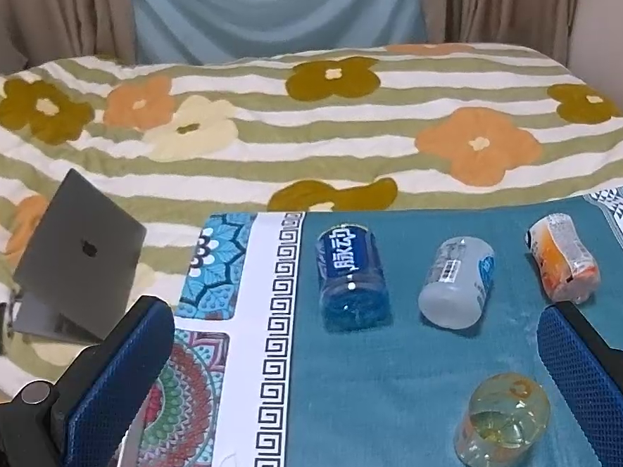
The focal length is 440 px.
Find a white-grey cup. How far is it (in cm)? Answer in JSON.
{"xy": [458, 281], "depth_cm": 36.5}
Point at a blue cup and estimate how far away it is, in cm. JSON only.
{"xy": [352, 278], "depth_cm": 37.2}
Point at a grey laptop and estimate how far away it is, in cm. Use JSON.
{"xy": [82, 257], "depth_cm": 60.7}
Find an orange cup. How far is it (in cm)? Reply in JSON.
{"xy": [562, 267], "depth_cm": 37.9}
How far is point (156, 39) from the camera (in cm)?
148.2
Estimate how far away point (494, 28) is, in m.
1.501
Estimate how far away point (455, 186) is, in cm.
84.2
